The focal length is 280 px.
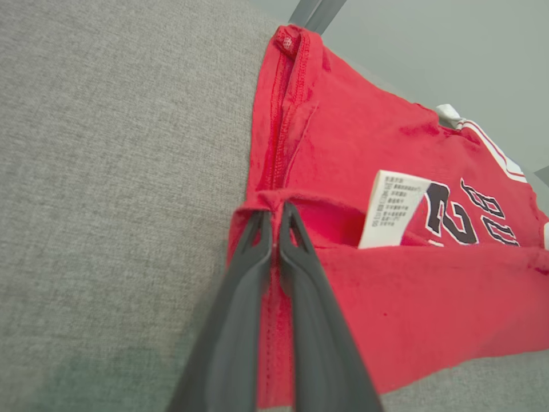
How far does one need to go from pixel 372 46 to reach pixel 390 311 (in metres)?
0.606

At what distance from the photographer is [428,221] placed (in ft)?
0.660

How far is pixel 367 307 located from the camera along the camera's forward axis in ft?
0.461

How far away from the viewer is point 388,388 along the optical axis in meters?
0.138

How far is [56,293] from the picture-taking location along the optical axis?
9.2cm

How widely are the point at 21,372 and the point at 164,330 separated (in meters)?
0.044

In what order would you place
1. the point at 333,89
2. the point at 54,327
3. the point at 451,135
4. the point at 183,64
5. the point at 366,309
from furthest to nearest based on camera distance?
the point at 451,135, the point at 333,89, the point at 183,64, the point at 366,309, the point at 54,327

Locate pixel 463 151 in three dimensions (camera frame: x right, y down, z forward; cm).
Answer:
(19.9, -5.8, 29.5)

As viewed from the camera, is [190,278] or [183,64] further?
[183,64]

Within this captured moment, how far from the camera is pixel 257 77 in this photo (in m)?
0.192

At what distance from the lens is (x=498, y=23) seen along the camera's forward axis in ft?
1.735

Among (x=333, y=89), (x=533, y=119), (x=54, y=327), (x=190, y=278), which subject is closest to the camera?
(x=54, y=327)

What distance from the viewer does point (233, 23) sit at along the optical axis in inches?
8.29

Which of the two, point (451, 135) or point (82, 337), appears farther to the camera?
point (451, 135)

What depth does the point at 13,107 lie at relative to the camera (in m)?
0.107

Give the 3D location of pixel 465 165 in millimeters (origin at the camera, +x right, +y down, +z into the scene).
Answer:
(194, -42, 286)

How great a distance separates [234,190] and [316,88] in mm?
112

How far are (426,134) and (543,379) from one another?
0.733 ft

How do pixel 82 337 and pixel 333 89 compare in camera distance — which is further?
pixel 333 89

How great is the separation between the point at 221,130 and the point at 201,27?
0.092 metres

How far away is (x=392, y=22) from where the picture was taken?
53.8cm

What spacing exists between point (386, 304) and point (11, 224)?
166mm

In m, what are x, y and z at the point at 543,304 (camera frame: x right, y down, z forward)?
(0.229, 0.084, 0.236)
